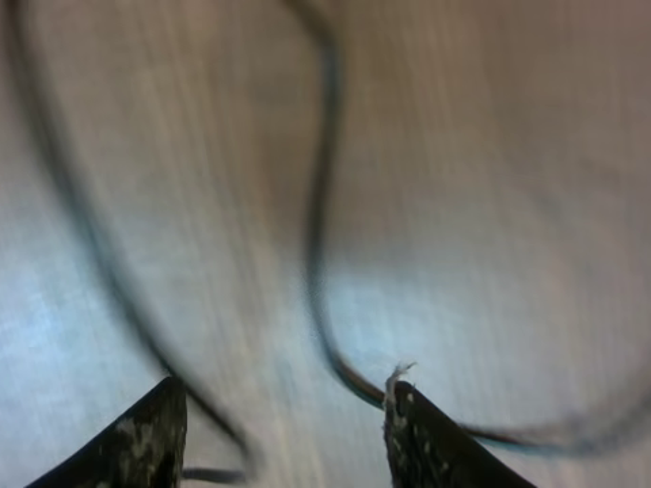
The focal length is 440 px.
Give me the range from the camera to point (190, 430).

About 20.9 centimetres.

Give me the range from the camera to point (277, 355).

About 20.3 centimetres.

Give me the range from the camera to point (596, 344).

About 20.6 centimetres.

Give me the range from the camera to point (300, 224).

About 19.3 centimetres.

Give me the range from the camera to point (449, 148).

About 18.9 centimetres.

Give me the range from the camera to point (149, 399).

About 7.8 centimetres.

Point (71, 68) is less than 30 centimetres from camera, true?

Yes

